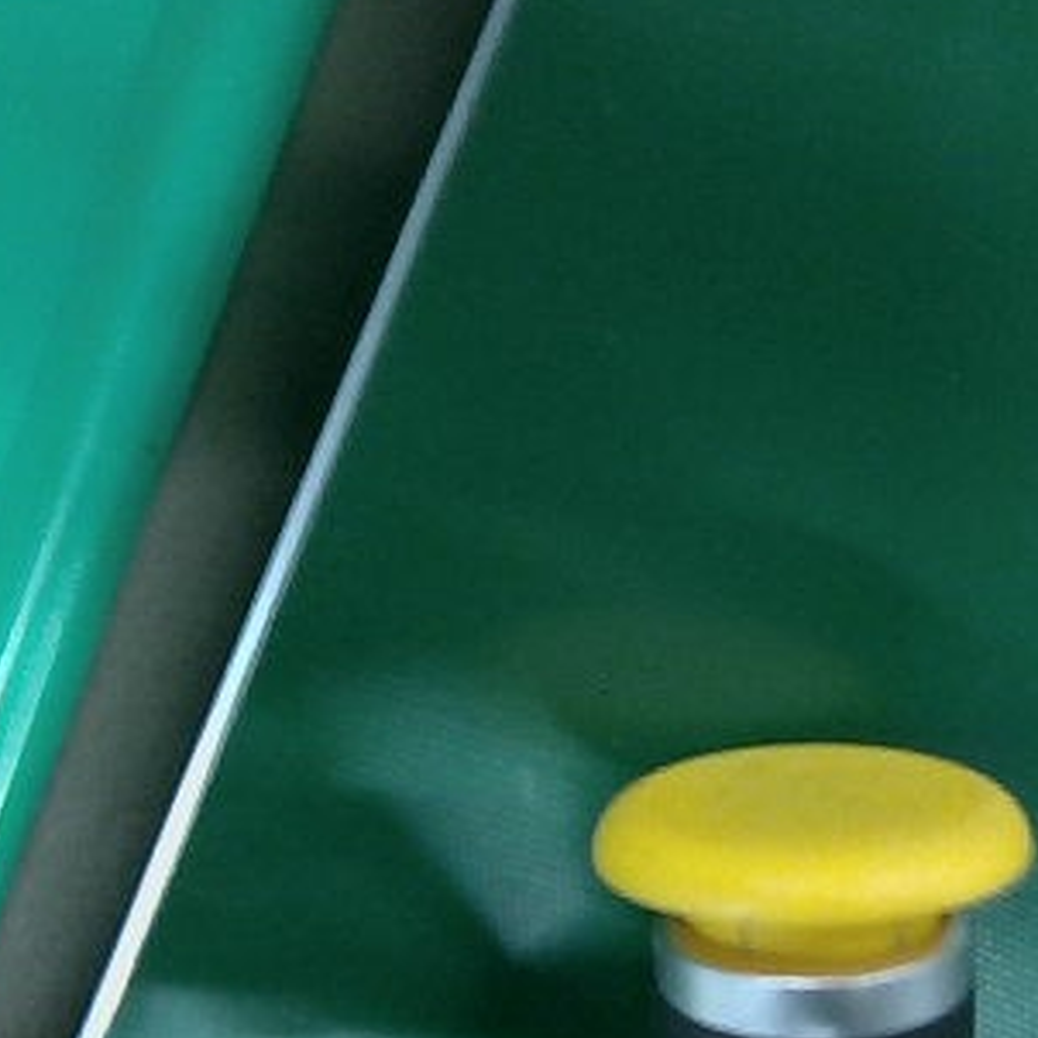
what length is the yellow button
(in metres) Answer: 0.038 meters
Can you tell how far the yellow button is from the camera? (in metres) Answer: 0.133 meters
